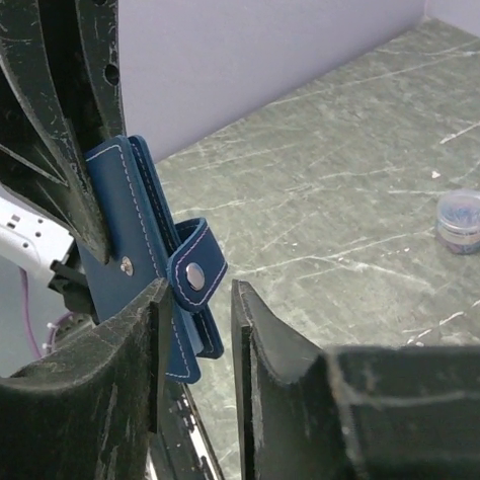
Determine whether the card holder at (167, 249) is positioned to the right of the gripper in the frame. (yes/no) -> No
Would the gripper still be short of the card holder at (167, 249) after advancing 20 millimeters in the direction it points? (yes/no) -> Yes
